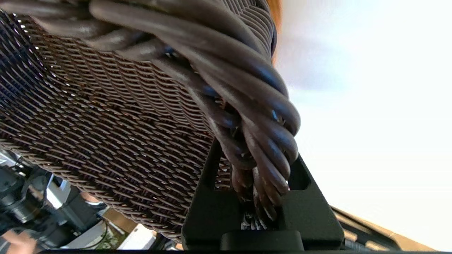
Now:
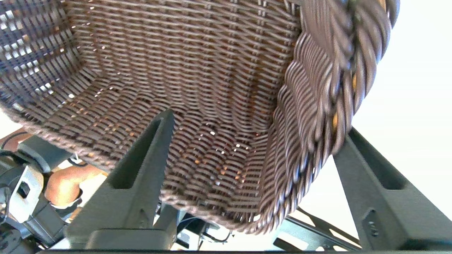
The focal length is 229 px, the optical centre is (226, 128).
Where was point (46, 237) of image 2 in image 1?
[78, 224]
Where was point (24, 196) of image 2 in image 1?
[58, 185]
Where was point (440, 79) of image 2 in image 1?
[421, 55]
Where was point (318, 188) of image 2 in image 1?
[318, 172]
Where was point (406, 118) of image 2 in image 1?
[394, 96]
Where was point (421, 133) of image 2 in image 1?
[411, 111]
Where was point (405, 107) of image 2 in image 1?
[392, 85]
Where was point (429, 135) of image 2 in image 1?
[419, 113]
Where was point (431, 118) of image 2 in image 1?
[418, 94]
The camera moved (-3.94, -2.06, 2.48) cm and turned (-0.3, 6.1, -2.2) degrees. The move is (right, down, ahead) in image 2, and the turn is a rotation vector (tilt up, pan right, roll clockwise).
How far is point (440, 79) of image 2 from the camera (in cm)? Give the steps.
Same point in image 1: (421, 55)
Lens distortion: small
Without the rotation = (421, 55) rotated by (0.3, -6.1, 2.2) degrees = (385, 66)
Shift in x = 385 − 440 = -55 px
Pixels from centre = 385 − 226 = 159 px
Depth = (focal length × move right − pixels from centre × move ahead) / shift = (229 × (-3.94) − 159 × 2.48) / (-55) = (-902.26 − 394.32) / (-55) = -1296.58 / (-55) = 23.6 cm
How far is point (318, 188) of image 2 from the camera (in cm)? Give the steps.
Same point in image 1: (318, 172)
Lens distortion: small
Without the rotation = (318, 172) rotated by (0.3, -6.1, 2.2) degrees = (289, 172)
Shift in x = 289 − 318 = -29 px
Pixels from centre = 289 − 226 = 63 px
Depth = (focal length × move right − pixels from centre × move ahead) / shift = (229 × (-3.94) − 63 × 2.48) / (-29) = (-902.26 − 156.24) / (-29) = -1058.5 / (-29) = 36.5 cm
